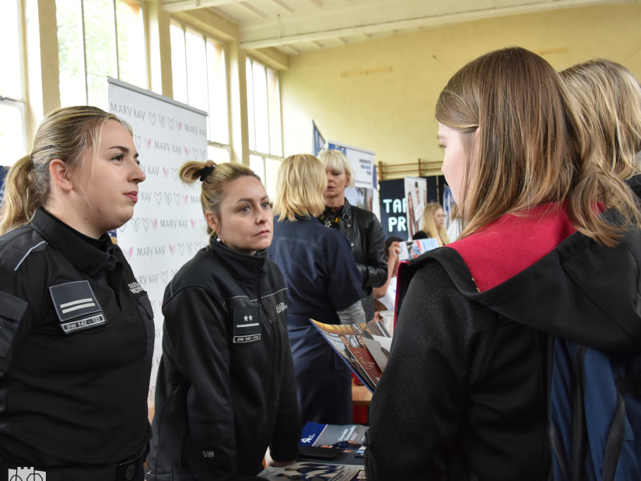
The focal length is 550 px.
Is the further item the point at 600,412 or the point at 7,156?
the point at 7,156

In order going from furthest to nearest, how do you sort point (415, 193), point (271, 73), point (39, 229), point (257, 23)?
point (271, 73) → point (257, 23) → point (415, 193) → point (39, 229)

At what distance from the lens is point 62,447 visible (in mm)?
1186

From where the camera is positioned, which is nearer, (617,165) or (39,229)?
(617,165)

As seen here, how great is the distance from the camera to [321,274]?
99.3 inches

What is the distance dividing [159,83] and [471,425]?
8452mm

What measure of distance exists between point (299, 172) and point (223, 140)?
26.1 ft

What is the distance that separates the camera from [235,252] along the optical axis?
6.02 ft

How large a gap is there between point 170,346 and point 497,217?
45.9 inches

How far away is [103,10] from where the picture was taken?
763cm

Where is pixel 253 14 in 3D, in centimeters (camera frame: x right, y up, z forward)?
(-122, 416, 1026)

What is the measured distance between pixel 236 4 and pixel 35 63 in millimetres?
4570

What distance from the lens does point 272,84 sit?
12.6m

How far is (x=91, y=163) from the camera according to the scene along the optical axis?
1.40 meters

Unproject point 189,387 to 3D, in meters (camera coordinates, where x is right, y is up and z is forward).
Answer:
(-0.40, -0.45, 1.68)

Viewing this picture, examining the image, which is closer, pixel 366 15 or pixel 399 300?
pixel 399 300

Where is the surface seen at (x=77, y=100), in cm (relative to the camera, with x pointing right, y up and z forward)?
(-305, 176, 702)

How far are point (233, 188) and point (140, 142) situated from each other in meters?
1.38

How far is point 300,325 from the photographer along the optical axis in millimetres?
2544

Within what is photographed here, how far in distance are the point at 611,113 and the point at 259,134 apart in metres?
11.3

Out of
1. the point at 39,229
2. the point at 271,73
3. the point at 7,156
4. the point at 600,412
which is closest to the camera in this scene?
the point at 600,412

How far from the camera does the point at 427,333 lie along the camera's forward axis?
81 cm

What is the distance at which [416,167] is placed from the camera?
12.2 metres
